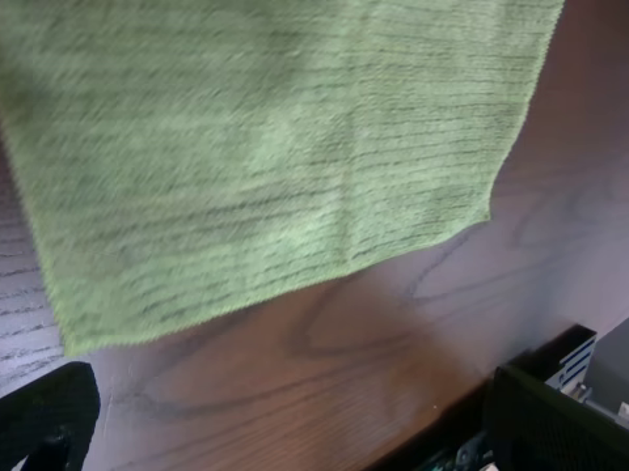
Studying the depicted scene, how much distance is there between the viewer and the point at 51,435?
0.076m

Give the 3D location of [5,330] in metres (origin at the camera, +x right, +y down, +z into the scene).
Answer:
(-0.118, 0.036, 0.154)

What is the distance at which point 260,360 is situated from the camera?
0.792 ft

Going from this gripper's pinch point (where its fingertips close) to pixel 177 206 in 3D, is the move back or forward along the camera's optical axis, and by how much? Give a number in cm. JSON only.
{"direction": "forward", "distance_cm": 8.7}

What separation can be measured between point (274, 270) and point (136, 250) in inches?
2.94

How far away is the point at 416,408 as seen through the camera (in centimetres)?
37.7

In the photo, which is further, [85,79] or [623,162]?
[623,162]

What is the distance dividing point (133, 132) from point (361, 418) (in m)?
0.266

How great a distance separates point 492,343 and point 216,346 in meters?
0.312

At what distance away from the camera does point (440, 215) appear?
1.003 feet

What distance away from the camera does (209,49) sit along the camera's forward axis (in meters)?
0.169

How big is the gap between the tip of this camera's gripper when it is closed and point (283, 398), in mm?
183

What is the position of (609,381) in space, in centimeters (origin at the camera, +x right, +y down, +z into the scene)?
(215.6, 107.1, 323.0)

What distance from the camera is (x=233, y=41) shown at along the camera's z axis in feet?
0.572

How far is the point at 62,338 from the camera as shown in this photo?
0.550ft

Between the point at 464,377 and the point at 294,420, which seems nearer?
the point at 294,420

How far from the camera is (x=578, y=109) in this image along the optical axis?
0.383 m

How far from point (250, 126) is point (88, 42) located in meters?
0.072

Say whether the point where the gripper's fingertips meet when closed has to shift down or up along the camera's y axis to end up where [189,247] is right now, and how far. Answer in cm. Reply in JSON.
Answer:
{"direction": "up", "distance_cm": 2.8}

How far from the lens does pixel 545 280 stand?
0.462 meters

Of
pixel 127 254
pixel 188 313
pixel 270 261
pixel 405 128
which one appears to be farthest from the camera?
pixel 405 128

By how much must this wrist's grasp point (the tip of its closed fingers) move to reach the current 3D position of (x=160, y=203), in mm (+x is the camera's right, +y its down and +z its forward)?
(-58, -47, 82)

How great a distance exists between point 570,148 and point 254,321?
33.8 centimetres

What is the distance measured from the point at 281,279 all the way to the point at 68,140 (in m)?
0.124

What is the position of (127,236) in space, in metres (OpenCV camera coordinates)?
(-0.078, 0.000, 0.172)

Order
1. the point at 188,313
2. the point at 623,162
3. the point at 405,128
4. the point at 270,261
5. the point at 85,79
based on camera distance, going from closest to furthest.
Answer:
the point at 85,79, the point at 188,313, the point at 270,261, the point at 405,128, the point at 623,162
